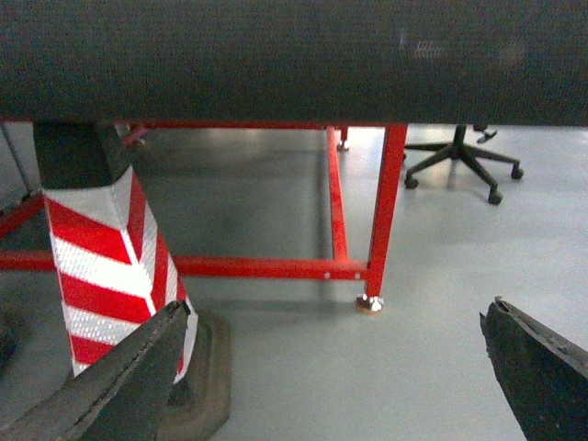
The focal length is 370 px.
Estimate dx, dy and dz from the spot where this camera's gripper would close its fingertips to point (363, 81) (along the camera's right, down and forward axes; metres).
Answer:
(0.022, -0.096, 0.079)

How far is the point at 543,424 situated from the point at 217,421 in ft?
2.625

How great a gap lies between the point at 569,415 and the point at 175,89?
0.642 feet

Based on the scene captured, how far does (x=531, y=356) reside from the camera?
0.080 m

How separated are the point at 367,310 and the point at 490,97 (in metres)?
0.909

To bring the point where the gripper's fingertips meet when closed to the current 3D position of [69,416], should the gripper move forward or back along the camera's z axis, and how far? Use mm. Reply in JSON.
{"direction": "back", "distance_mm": 38}

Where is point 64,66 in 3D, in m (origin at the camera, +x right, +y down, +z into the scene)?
(-0.120, -0.084, 0.186)

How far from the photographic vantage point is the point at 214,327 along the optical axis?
3.113ft

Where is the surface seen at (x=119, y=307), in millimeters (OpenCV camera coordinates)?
(-320, 138, 651)

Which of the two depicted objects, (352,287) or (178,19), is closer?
(178,19)

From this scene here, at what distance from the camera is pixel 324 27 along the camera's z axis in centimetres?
17.2

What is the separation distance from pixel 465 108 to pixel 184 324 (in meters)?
0.178

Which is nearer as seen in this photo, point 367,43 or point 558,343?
point 558,343

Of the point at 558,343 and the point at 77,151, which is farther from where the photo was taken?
the point at 77,151

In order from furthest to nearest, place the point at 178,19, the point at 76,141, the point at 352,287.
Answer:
the point at 352,287, the point at 76,141, the point at 178,19

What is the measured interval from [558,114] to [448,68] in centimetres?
6.8

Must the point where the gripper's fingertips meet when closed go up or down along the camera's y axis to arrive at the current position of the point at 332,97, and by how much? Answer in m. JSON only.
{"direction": "up", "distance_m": 0.090}

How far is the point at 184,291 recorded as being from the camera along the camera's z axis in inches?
32.89

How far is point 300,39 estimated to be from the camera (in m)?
0.174

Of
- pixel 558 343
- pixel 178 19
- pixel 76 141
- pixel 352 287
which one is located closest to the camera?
pixel 558 343

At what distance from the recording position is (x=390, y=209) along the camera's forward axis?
0.874m

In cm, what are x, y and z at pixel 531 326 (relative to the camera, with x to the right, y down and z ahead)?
(5.4, 2.3, 8.5)

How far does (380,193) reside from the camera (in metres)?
0.854

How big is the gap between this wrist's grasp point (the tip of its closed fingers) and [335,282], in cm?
106.2

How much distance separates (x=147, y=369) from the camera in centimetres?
8.2

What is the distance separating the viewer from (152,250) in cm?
69.3

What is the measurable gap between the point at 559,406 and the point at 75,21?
9.15 inches
